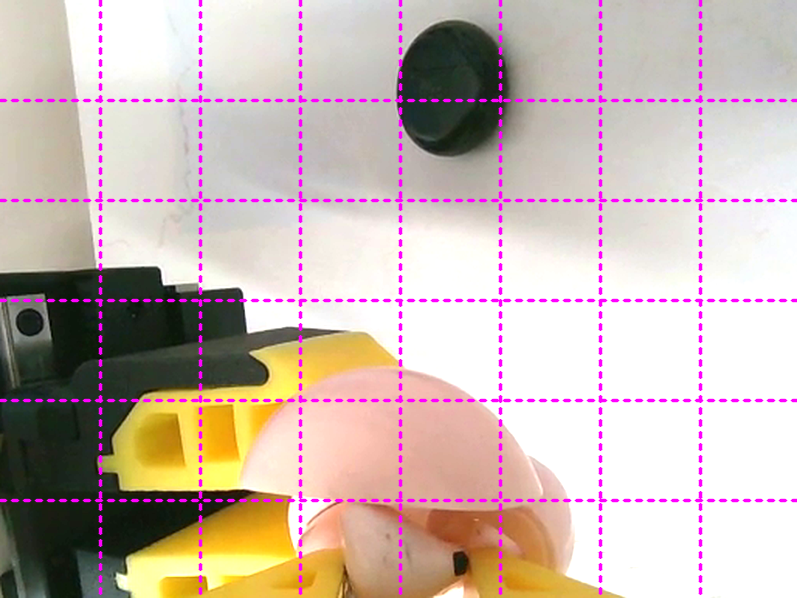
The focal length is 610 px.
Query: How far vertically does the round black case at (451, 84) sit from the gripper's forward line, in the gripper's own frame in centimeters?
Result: 6.2 cm up
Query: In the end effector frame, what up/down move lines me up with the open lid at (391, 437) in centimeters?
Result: 2.7 cm up
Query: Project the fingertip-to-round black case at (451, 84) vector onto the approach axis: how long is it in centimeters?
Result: ~18.2 cm
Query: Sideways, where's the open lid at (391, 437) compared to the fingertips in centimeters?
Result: 0.3 cm left
